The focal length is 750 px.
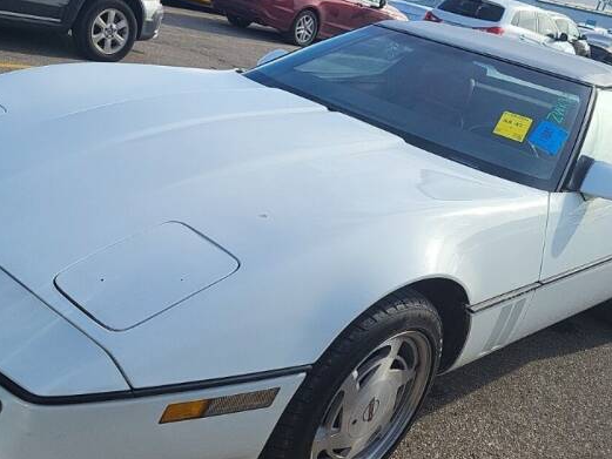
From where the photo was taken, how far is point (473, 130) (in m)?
3.13

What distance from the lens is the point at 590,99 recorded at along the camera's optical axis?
10.8 feet

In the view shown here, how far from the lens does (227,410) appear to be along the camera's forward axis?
1835 millimetres

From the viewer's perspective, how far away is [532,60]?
3.46 meters

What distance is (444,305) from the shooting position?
101 inches

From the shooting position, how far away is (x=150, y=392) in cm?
169

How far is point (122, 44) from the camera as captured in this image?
24.9ft

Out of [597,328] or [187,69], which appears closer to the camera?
[187,69]

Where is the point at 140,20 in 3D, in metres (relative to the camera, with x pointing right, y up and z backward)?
(-1.69, 2.14, -7.57)

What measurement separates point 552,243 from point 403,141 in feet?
2.23

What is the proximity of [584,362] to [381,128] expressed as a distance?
1.73m

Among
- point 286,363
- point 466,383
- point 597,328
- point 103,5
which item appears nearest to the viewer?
point 286,363

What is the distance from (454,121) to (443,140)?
5.9 inches

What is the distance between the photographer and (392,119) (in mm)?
3164

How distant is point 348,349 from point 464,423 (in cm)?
123

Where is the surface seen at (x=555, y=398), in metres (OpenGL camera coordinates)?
(1.11, -0.76, -3.45)

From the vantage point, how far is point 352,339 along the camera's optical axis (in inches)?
80.4

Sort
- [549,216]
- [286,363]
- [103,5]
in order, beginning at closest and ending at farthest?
[286,363]
[549,216]
[103,5]

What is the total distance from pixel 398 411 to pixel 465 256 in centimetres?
57

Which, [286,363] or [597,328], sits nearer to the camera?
[286,363]

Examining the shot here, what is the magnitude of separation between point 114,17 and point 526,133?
5.42 m

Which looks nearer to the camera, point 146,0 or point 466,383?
point 466,383

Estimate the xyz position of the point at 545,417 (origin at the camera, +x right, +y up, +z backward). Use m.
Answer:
(1.02, -0.80, -3.28)
